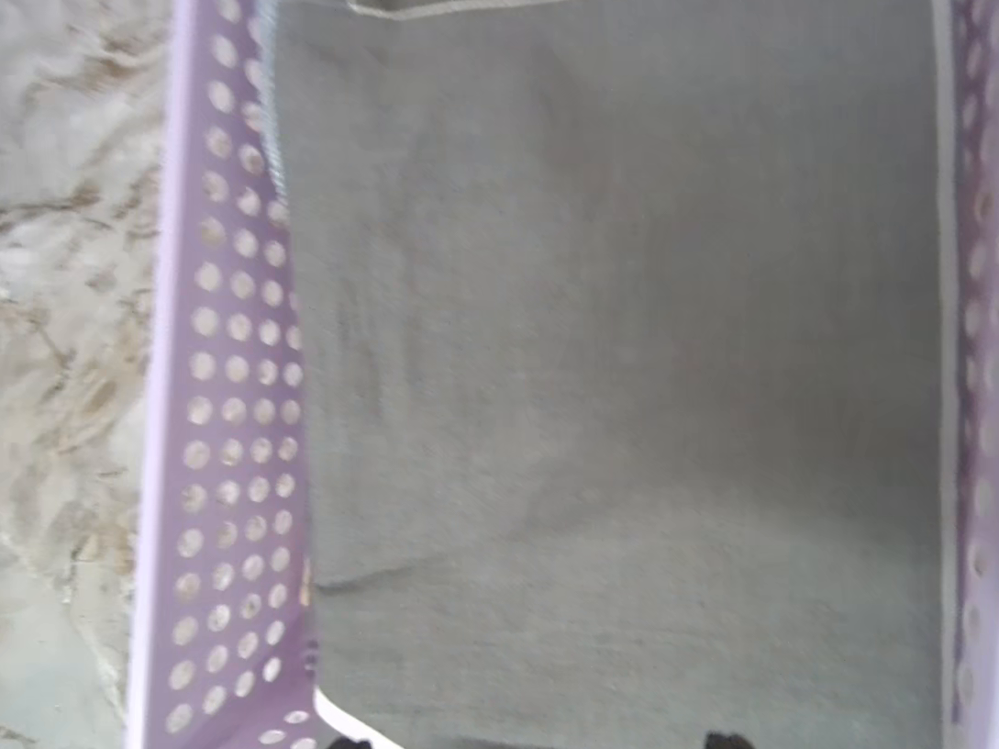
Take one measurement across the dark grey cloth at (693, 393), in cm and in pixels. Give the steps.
True span: about 18.7 cm
Endpoints: (308, 409), (941, 384)
Apparent span = sqrt((941 - 308)^2 + (409 - 384)^2) = 633 px
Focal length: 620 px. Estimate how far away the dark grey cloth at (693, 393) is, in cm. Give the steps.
Distance = focal length * true span / apparent span = 620 * 18.7 / 633 = 18.3 cm
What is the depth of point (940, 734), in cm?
15.8
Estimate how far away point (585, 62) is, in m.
0.185
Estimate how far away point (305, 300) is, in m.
0.204
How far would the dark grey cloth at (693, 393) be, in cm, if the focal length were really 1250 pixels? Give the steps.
Distance = focal length * true span / apparent span = 1250 * 18.7 / 633 = 36.9 cm
